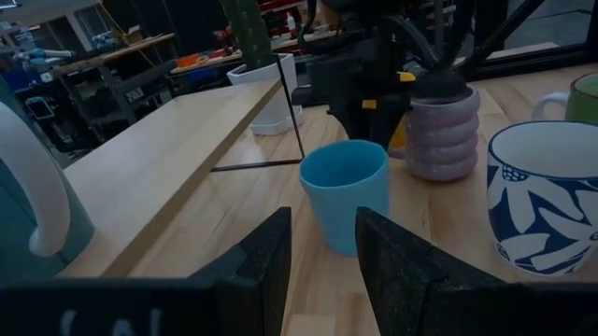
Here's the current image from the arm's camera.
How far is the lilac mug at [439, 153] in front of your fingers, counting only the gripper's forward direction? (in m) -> 0.244 m
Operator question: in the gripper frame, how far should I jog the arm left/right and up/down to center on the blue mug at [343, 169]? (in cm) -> right by 3.6 cm / down by 5.8 cm
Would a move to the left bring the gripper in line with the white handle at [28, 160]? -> yes
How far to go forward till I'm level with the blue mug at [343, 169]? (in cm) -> 22.3 cm
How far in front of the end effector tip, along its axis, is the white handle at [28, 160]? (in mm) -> 28 mm
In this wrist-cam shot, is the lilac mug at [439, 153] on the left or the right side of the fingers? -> right
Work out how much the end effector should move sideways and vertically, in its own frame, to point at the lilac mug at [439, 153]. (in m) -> right by 0.151 m / down by 0.046 m
